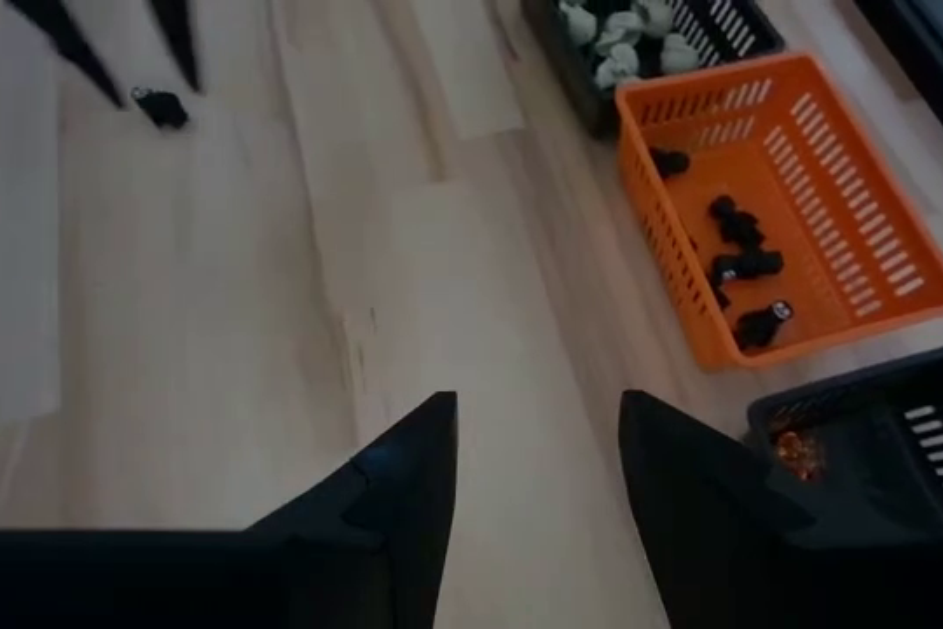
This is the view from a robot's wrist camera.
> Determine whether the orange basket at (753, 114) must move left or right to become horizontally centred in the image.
left
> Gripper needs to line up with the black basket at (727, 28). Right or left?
right
